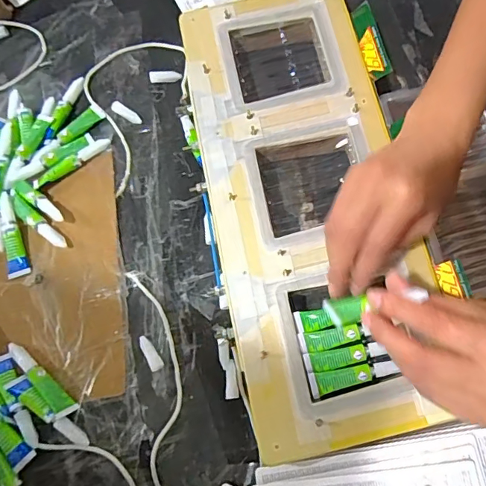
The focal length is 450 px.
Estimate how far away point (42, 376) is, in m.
0.378
